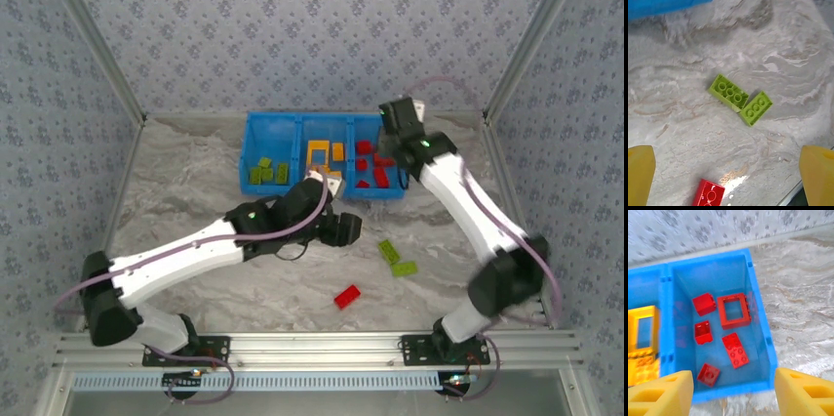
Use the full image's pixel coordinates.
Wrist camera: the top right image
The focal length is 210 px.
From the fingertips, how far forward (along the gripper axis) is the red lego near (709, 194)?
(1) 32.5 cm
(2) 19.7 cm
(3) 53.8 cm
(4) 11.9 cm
4
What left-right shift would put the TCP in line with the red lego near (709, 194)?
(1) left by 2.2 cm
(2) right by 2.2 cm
1
